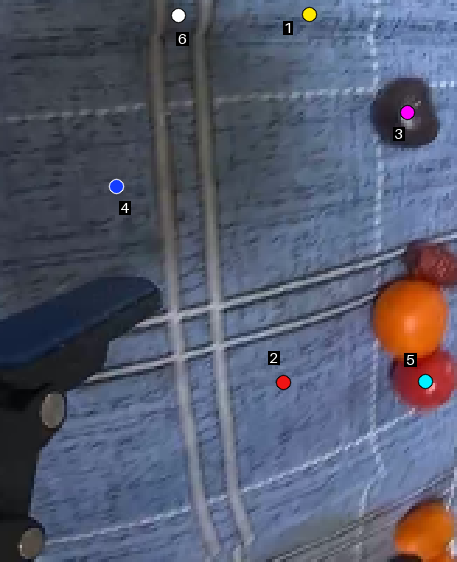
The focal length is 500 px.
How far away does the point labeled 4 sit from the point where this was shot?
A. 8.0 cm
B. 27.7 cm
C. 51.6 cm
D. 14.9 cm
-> D
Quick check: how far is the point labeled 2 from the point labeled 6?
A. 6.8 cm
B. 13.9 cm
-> B
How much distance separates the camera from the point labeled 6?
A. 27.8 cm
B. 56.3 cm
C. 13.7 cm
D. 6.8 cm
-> C
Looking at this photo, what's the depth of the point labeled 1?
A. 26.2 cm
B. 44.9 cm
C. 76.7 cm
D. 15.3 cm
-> D
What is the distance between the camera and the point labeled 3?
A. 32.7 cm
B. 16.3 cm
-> B
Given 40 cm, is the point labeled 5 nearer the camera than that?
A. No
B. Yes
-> B
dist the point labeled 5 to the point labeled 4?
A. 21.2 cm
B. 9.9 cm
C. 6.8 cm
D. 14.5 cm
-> D
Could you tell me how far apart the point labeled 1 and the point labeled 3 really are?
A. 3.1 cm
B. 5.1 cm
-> B
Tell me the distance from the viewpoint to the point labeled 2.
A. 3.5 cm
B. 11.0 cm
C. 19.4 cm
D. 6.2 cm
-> C
